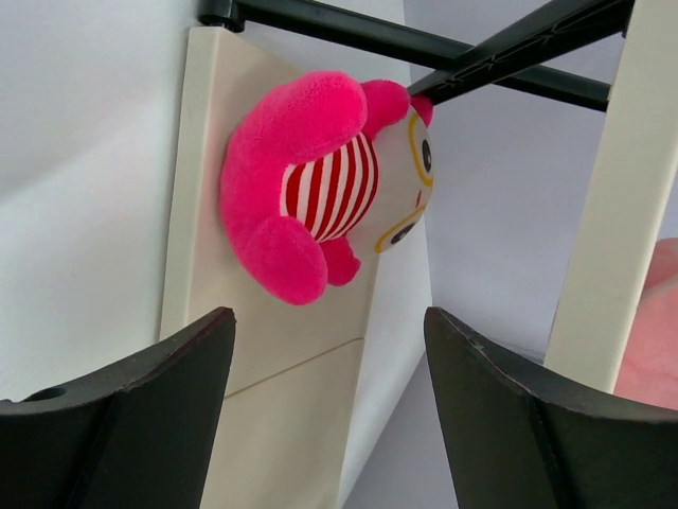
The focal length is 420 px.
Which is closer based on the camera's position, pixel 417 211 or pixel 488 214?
pixel 417 211

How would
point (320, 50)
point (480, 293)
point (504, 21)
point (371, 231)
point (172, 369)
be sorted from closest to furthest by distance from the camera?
point (172, 369)
point (371, 231)
point (320, 50)
point (504, 21)
point (480, 293)

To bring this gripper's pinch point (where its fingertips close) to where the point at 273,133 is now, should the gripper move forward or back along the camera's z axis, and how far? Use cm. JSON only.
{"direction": "forward", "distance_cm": 5.1}

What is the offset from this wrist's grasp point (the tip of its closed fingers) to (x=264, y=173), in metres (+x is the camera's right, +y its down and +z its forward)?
(-0.034, -0.063, 0.060)

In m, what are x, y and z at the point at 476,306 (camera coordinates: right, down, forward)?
(0.235, 0.083, 0.709)

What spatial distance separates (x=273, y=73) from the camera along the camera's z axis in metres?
0.26

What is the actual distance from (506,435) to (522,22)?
18.1 cm

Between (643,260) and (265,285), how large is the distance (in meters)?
0.17

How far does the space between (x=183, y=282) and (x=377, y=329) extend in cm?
34.1

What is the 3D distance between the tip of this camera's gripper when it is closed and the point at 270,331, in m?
0.17

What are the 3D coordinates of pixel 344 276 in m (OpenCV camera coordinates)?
(0.004, 0.012, 0.280)

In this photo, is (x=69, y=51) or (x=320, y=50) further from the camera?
(x=320, y=50)

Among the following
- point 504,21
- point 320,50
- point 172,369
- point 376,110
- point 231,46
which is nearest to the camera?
point 172,369

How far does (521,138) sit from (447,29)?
0.485 ft

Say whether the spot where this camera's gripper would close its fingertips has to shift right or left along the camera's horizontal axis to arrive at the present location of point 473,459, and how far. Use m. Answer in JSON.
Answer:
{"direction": "right", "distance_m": 0.035}

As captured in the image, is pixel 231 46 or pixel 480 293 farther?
pixel 480 293

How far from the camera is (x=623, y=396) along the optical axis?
0.15 metres

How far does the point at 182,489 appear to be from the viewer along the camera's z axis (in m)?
0.10

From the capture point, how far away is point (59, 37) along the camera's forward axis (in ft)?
0.59

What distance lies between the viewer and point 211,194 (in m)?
0.24

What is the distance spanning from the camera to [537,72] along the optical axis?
24.5cm

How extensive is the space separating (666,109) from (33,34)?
0.766 ft

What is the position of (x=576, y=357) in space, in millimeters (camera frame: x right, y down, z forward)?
(77, 32, 134)

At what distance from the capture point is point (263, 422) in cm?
33.4

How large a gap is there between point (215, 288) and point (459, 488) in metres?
0.19

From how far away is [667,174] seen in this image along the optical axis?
119mm

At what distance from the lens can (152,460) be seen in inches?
3.21
